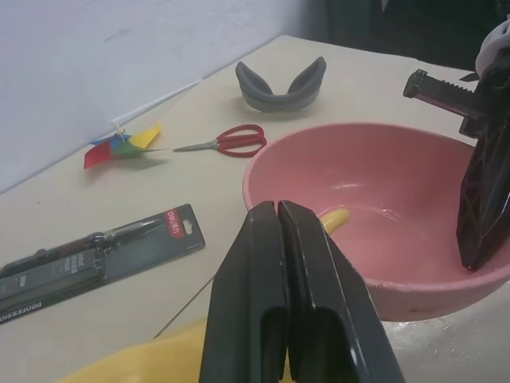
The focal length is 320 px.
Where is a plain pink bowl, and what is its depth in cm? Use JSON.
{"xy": [395, 175], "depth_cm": 21.8}
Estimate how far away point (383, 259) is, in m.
0.18
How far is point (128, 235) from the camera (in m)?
0.34
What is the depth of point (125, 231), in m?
0.34
